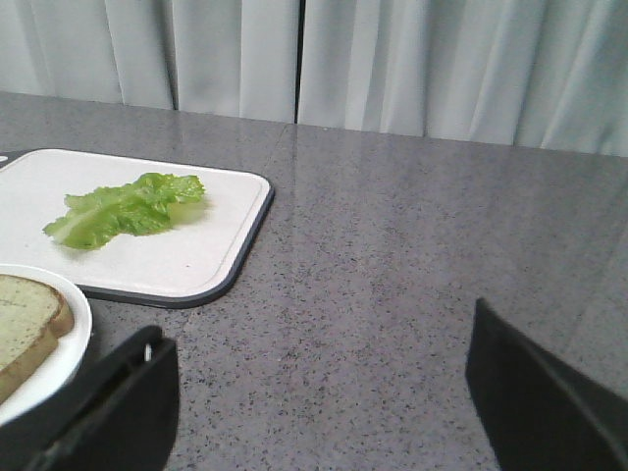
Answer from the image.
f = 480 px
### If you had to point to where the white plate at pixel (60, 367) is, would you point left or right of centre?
left

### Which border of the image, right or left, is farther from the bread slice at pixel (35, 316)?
right

